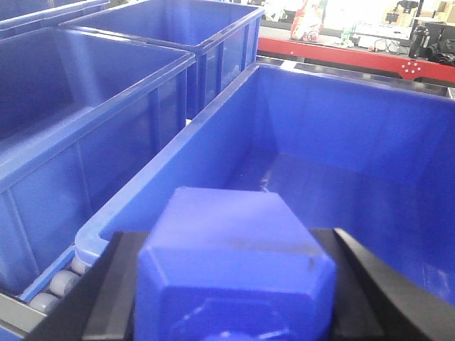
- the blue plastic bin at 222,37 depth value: 76.7 cm.
